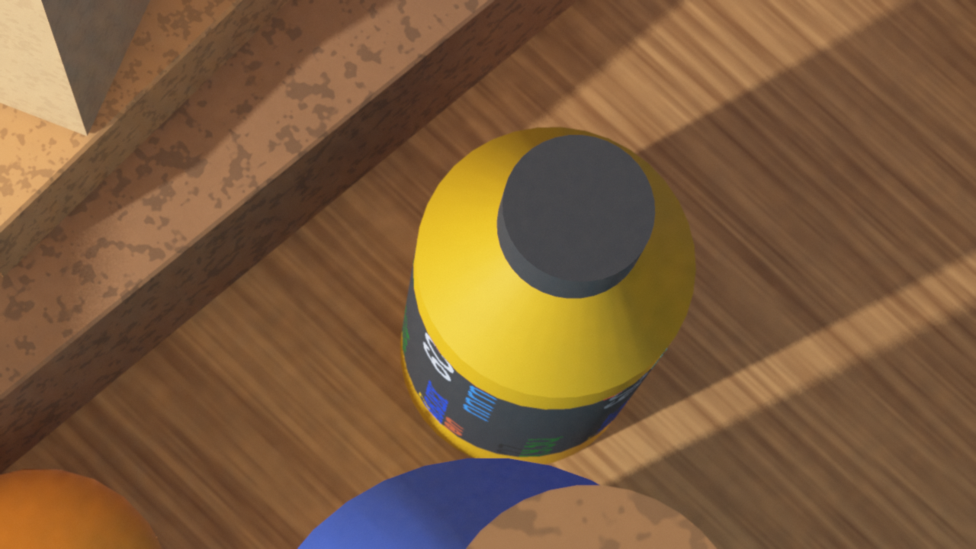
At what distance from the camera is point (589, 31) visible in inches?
20.82

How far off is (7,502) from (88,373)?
46 millimetres

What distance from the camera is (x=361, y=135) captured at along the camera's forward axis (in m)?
0.478

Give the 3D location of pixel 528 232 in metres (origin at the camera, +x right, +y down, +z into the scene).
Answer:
(0.008, -0.008, 0.384)

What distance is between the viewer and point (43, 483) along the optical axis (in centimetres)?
43.9

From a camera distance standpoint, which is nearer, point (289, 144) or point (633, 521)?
point (633, 521)

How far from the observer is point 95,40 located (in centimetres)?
39.9

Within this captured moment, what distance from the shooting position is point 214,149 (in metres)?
0.452

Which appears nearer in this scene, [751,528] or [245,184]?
[245,184]

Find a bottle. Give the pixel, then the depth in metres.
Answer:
(542, 293), 0.396 metres

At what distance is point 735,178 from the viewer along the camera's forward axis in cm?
52.1

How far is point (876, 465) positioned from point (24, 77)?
0.774 feet

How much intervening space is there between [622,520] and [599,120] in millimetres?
339

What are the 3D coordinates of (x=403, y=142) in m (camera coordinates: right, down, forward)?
(-0.022, -0.034, 0.515)

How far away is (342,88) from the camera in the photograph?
459 millimetres

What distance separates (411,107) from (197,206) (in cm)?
6.9

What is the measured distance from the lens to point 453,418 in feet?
1.533

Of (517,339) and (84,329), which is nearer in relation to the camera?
(517,339)
